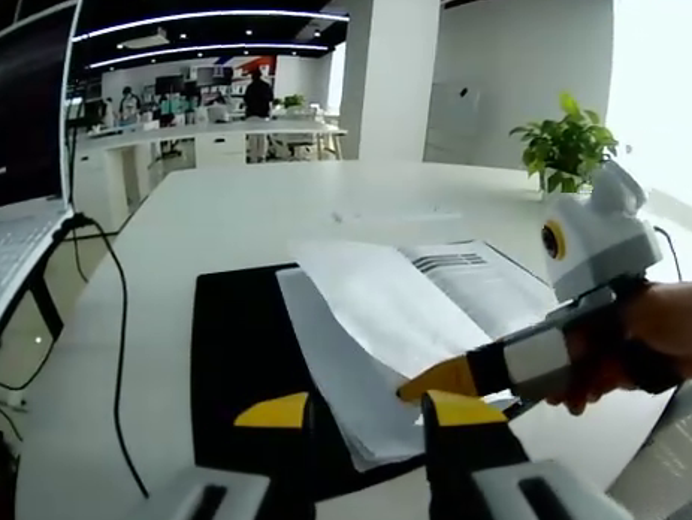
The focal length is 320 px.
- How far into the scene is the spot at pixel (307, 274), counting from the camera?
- 41.5 cm
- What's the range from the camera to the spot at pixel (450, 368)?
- 15.6 cm
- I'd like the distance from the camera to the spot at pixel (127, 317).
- 31.1 cm
